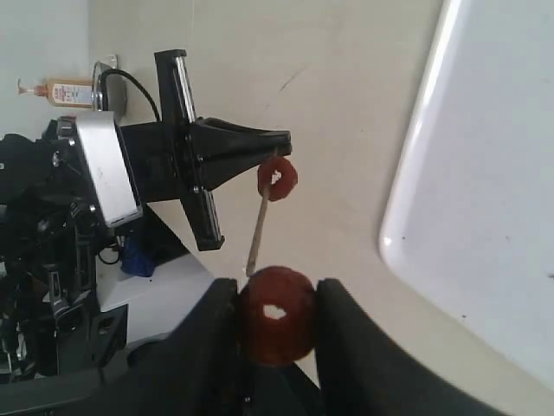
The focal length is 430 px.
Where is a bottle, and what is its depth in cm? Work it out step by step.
Location: (64, 93)
Endpoints: (54, 105), (55, 79)
Span in the image = sqrt((55 - 54)^2 + (105 - 79)^2) = 26 px
Actual span ≈ 8.6 cm
Distance from the camera = focal length * actual span / span in the image = 430 * 8.6 / 26 = 142.2 cm
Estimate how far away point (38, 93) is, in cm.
142.0
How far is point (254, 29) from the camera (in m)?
0.617
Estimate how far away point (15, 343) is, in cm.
164.4
